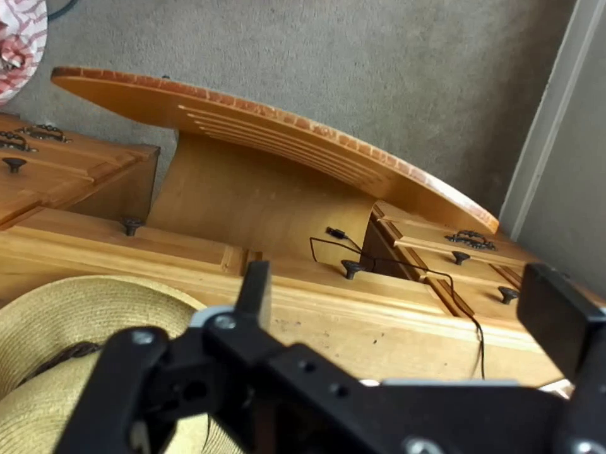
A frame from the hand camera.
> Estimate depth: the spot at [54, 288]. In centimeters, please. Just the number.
44.1
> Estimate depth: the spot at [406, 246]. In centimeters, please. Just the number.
82.6
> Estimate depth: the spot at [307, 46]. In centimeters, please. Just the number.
111.3
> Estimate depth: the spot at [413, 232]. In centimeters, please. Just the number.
90.9
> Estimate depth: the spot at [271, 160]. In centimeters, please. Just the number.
78.2
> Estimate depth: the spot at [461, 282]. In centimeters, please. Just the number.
66.9
